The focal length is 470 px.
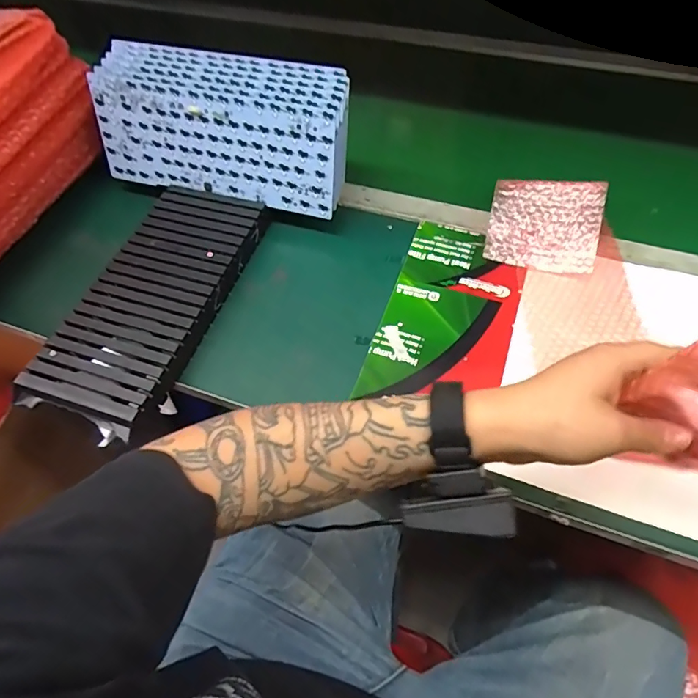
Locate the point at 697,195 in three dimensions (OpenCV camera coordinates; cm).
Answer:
(104.1, -45.9, 141.7)

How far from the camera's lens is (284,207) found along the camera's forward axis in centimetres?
57.9

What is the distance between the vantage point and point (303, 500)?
33.0 centimetres

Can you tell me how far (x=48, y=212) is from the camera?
1.978 feet

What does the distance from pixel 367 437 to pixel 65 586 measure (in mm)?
179

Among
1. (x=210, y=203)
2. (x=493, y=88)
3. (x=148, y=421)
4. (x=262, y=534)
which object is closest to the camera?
(x=148, y=421)

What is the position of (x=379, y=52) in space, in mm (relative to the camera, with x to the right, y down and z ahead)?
(82, -803, 1286)

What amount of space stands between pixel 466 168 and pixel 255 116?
1322 millimetres

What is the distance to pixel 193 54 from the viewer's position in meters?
0.583

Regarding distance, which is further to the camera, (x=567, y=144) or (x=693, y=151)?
(x=567, y=144)

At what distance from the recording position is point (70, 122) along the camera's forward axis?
0.598m

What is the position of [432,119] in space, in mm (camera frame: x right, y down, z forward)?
(268, -739, 1526)

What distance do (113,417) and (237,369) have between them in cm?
12.7

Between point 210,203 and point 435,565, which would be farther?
point 435,565

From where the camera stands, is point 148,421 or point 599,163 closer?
point 148,421

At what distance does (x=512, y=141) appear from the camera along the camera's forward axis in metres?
1.592

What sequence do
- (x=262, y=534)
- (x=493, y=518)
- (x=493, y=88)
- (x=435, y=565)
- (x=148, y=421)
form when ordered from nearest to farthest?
1. (x=493, y=518)
2. (x=148, y=421)
3. (x=262, y=534)
4. (x=435, y=565)
5. (x=493, y=88)

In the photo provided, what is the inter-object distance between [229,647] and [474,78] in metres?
1.550

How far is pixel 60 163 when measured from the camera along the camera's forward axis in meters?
0.600

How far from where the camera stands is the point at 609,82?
1352 millimetres

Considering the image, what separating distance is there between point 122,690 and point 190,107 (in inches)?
22.03

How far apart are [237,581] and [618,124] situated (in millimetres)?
1597

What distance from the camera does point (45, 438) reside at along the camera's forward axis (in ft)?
2.282
